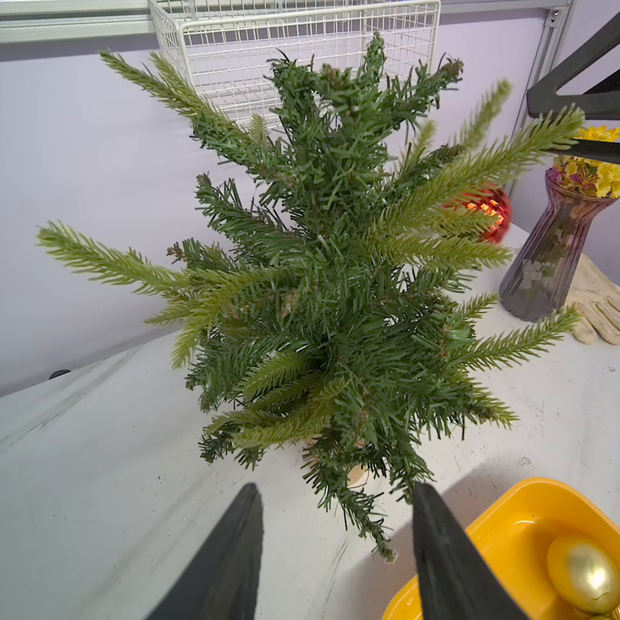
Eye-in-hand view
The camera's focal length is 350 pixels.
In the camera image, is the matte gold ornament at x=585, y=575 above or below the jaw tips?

Below

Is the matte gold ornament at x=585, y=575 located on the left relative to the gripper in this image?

No

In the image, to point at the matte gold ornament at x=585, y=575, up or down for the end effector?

Down

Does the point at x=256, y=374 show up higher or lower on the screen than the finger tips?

Higher

